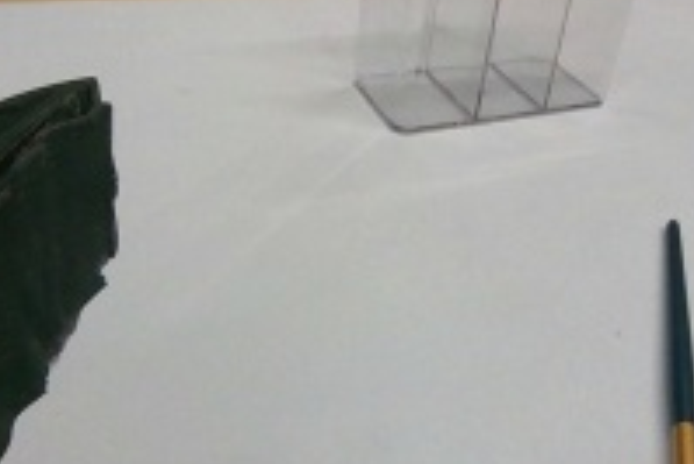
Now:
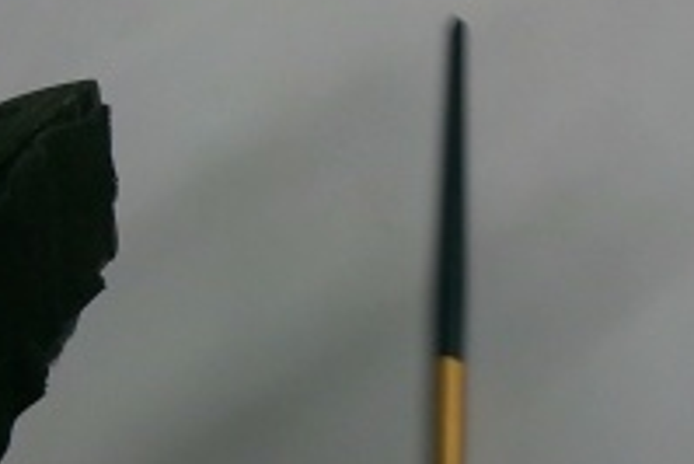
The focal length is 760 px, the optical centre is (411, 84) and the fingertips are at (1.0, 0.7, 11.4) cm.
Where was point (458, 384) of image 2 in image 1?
[692, 441]
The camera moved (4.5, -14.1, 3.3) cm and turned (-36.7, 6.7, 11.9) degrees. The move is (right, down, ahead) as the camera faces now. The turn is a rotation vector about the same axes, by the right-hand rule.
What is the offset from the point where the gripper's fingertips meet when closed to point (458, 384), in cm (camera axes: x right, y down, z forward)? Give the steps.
Match in image 1: (692, 441)
Lens distortion: small
Without the rotation = (692, 441) rotated by (36.7, -6.7, -11.9) degrees = (592, -122)
Parallax in y = -122 − 384 = -506 px
Pixels from centre = -122 − 84 = -206 px
Depth = (focal length × move down − pixels from centre × move ahead) / parallax = (760 × (-14.1) − (-206) × 3.3) / (-506) = (-10716 − (-679.8)) / (-506) = -10036.2 / (-506) = 19.8 cm
Right of the camera = (x − centre x) × depth / focal length = (458 − 411) × 19.8 / 760 = 1.2 cm
Down from the camera = (y − centre y) × depth / focal length = (384 − 84) × 19.8 / 760 = 7.8 cm
Offset = (right, down, depth) − fingertips = (1.2, 7.8, 19.8) − (1.0, 0.7, 11.4) = (0.2, 7.1, 8.4) cm
Between the fingers? no
